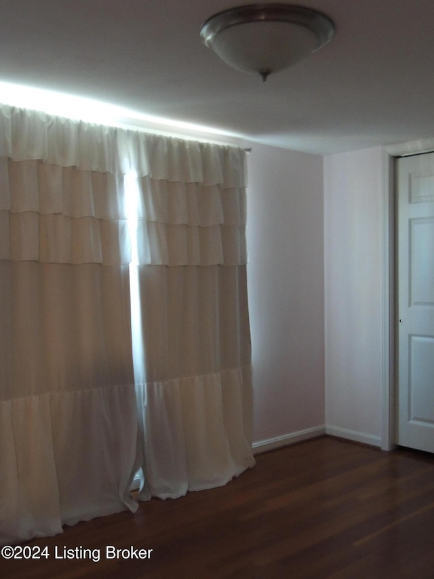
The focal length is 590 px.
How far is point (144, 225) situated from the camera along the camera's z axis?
353 cm

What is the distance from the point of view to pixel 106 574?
2.63 meters

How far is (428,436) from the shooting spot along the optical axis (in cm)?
426

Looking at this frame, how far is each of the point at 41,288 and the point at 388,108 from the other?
2213 millimetres

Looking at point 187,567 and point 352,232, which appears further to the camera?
point 352,232

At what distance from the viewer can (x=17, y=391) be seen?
9.93ft

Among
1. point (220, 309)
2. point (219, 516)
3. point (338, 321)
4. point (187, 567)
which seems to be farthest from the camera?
point (338, 321)

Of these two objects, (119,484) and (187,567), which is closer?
(187,567)

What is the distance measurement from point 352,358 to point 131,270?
204 cm

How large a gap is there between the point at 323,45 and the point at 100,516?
263 centimetres

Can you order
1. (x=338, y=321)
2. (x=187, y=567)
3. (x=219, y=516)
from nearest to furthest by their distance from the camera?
(x=187, y=567) < (x=219, y=516) < (x=338, y=321)

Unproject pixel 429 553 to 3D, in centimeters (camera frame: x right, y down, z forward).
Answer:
(101, 125, 278)

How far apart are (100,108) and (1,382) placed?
162cm

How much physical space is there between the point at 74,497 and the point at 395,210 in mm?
2992

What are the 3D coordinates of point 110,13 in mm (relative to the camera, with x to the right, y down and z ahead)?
(-385, -998, 2123)

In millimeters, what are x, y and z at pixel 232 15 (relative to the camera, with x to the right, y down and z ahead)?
(59, -1008, 2162)

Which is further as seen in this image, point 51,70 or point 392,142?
point 392,142

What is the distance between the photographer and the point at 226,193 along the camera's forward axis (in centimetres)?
396

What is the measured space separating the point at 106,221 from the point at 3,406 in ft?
3.76

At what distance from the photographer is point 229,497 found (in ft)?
11.5

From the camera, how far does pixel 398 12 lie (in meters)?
2.13

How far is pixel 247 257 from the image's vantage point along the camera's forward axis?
4133 mm

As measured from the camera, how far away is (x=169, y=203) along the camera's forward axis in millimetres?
3652
